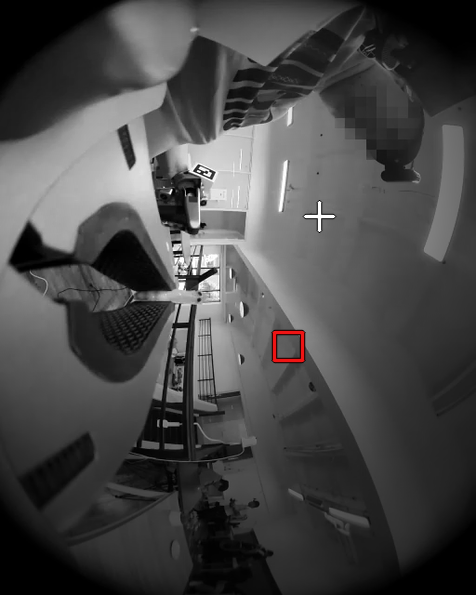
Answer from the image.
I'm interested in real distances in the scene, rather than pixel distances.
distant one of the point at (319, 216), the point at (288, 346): The point at (288, 346).
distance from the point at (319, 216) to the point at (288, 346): 4.1 m.
